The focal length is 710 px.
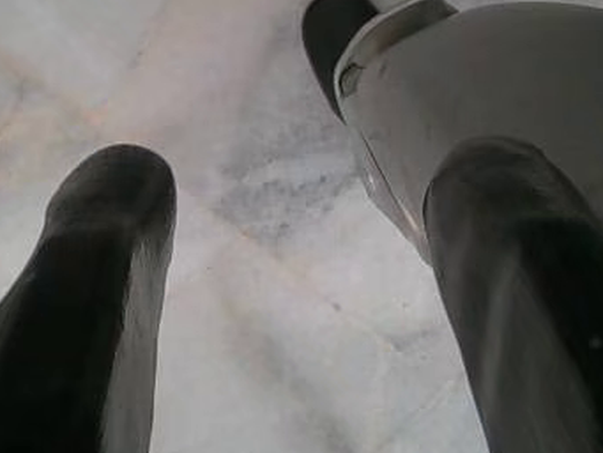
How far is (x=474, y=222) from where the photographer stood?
0.09 metres

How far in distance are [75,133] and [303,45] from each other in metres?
0.21

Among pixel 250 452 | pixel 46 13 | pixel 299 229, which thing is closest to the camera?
pixel 46 13

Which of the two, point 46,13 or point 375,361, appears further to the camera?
point 375,361

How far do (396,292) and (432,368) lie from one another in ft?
0.27

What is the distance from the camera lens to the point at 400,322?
25.55 inches

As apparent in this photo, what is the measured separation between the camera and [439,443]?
69.1 cm

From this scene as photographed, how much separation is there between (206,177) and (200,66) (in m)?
0.10

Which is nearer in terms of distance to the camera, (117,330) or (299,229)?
(117,330)

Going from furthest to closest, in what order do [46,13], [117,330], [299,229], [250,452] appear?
[250,452] > [299,229] > [46,13] > [117,330]

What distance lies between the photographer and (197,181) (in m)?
0.60

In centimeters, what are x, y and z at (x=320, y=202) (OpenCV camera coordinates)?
(1.7, -2.0, 61.1)

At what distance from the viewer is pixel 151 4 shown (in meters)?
0.55

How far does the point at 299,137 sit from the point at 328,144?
24 mm

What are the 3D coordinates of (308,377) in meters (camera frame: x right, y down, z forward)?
(0.006, 0.137, 0.667)

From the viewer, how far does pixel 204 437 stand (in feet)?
2.25

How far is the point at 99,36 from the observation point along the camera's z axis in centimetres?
55.8

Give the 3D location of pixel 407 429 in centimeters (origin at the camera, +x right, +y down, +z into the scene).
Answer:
(9.8, 18.6, 68.6)

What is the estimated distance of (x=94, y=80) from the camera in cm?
57.1

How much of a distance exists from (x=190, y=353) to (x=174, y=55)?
0.884 feet

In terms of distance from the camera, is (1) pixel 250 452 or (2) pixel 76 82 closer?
(2) pixel 76 82

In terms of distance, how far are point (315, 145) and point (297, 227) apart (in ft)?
0.24

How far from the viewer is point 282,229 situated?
0.62 metres
